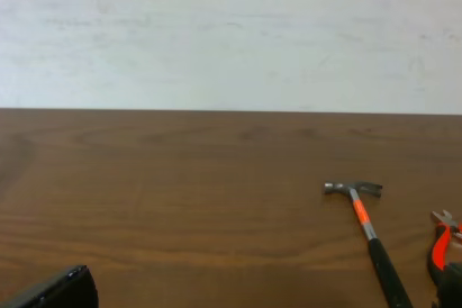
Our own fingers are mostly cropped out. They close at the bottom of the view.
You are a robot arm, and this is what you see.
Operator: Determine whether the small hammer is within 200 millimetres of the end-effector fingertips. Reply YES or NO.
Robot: NO.
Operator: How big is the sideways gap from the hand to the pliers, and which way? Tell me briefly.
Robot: It's 184 millimetres to the right.
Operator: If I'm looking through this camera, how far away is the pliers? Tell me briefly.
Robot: Approximately 355 millimetres.
